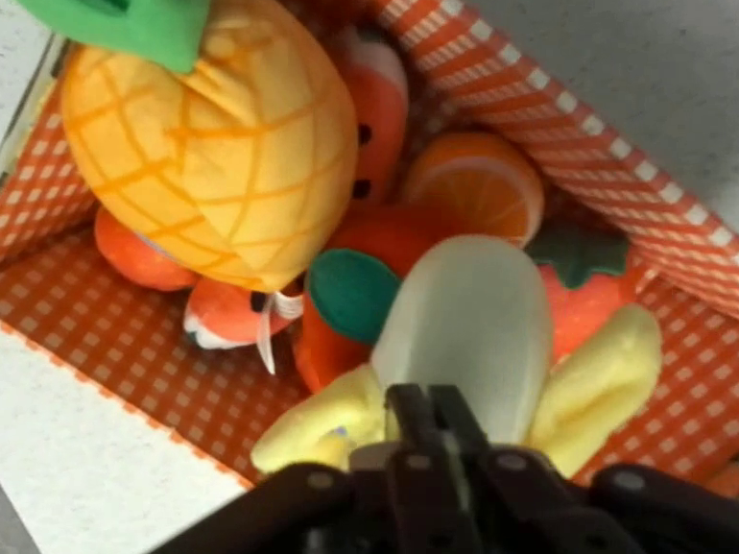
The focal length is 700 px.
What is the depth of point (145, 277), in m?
0.28
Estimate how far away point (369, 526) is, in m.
0.12
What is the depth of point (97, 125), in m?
0.19
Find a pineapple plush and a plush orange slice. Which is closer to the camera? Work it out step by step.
Pineapple plush: pixel (211, 150), depth ≈ 18.0 cm
Plush orange slice: pixel (480, 182), depth ≈ 24.6 cm
Comparison: 18.0 < 24.6
Closer to the camera: pineapple plush
